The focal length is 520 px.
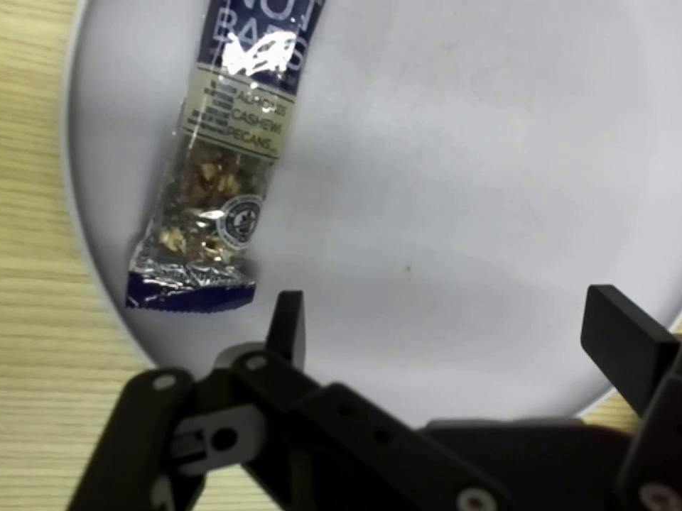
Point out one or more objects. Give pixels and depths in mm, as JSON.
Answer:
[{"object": "pale grey plate", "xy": [491, 178], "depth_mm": 213}, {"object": "nut bar", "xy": [229, 157], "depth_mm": 177}]

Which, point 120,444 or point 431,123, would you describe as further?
point 431,123

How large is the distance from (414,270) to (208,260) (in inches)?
3.33

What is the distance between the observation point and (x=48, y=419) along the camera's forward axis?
0.21 metres

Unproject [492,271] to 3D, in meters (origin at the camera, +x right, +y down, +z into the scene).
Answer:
(0.066, 0.007, 0.224)

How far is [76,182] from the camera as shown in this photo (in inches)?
7.07

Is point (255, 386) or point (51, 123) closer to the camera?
point (255, 386)

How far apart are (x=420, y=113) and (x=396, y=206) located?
3.7cm

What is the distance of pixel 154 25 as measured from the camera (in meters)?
0.18

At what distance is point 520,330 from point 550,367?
0.02 metres

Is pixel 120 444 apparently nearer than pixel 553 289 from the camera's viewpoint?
Yes

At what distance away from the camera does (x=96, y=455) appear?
8.7 cm

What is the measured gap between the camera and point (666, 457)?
76mm

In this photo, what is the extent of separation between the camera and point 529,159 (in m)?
0.21

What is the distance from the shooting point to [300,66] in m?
0.18

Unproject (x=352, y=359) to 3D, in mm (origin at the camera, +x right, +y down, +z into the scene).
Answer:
(5, 45, 225)

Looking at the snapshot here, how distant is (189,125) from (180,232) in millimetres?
37

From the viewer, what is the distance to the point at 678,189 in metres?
0.23
